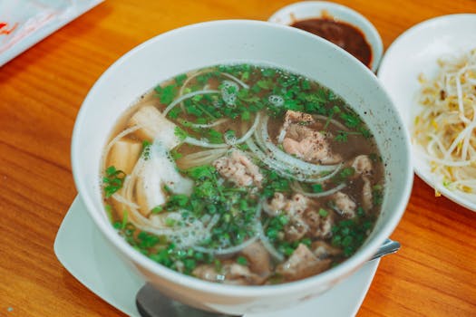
Judging by the image, how wide do you think the bowl rim @ (x=215, y=286) is? Reply in plain English.
Answer: Just about 153 millimetres.
Could a parallel gripper set to 64 millimetres close around the brown broth @ (x=249, y=193)? (Y/N)
Answer: N
From where this photo was taken, how far away is the metal spoon handle @ (x=386, y=249)? Reply in plain English.
Answer: Depth: 396 millimetres.
